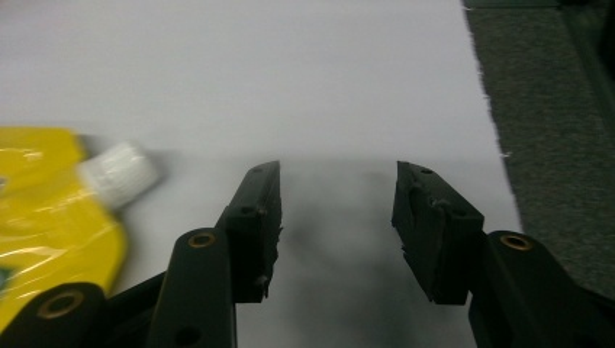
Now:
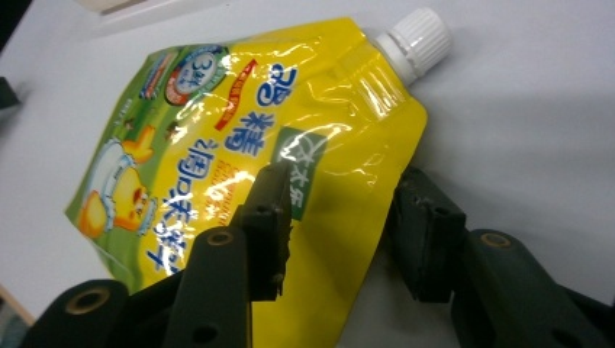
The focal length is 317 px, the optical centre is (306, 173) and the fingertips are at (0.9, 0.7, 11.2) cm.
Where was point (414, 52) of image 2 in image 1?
[118, 183]
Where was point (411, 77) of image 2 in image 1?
[120, 202]
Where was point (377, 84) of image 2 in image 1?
[82, 212]
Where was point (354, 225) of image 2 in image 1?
out of view
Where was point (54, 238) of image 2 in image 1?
out of view
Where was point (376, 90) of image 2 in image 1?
[81, 217]
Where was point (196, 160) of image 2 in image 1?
out of view
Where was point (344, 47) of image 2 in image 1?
[59, 162]
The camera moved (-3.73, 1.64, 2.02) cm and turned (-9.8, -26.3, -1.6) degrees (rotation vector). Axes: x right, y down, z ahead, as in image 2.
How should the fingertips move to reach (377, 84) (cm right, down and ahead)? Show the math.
Same point in image 1: (82, 212)
Lens distortion: small
Without the rotation = (82, 212) rotated by (9.8, 26.3, 1.6) degrees = (257, 151)
Shift in x = 257 - 377 = -120 px
Pixels from centre = 257 - 306 = -49 px
Depth = (focal length · move right - pixels from centre · move ahead) / shift = (317 · (-3.73) - (-49) · 2.02) / (-120) = (-1182.41 - (-98.98)) / (-120) = -1083.43 / (-120) = 9.0 cm
Right of the camera = (x - centre x) · depth / focal length = (377 - 306) · 9.0 / 317 = 2.0 cm
Down from the camera = (y - centre y) · depth / focal length = (84 - 173) · 9.0 / 317 = -2.5 cm
Offset = (right, down, depth) - fingertips = (2.0, -2.5, 9.0) - (0.9, 0.7, 11.2) = (1.1, -3.2, -2.2) cm
Between the fingers? no
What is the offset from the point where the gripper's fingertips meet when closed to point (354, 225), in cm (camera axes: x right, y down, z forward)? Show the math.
Same point in image 1: out of view, so can't triangulate
Depth ≈ 9.1 cm
Right of the camera = (x - centre x) · depth / focal length = (354 - 306) · 9.1 / 317 = 1.4 cm
Down from the camera = (y - centre y) · depth / focal length = (225 - 173) · 9.1 / 317 = 1.5 cm
Offset = (right, down, depth) - fingertips = (1.4, 1.5, 9.1) - (0.9, 0.7, 11.2) = (0.5, 0.8, -2.1) cm
Between the fingers? yes
